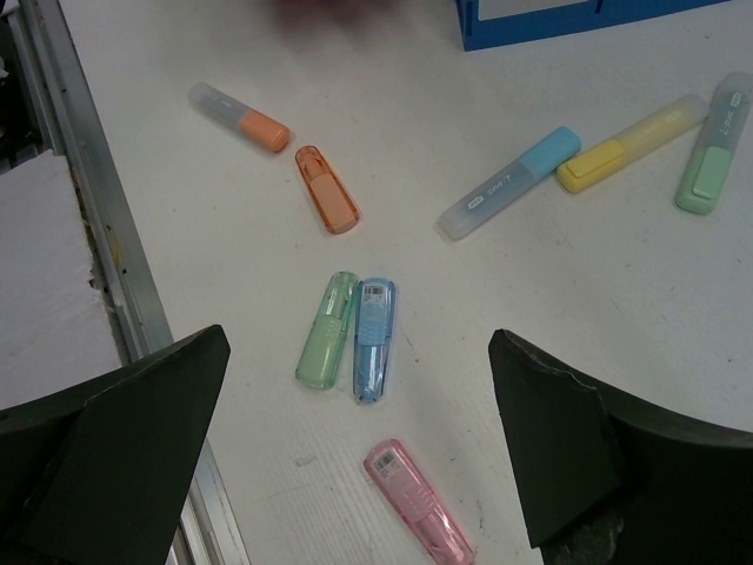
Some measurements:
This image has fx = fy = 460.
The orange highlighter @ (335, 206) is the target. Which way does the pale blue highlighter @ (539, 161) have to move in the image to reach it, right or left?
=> left
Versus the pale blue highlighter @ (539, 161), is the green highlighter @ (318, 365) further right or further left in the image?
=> left
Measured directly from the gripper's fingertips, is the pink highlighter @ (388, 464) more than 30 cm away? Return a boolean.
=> False
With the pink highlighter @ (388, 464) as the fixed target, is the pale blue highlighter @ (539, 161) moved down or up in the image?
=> down
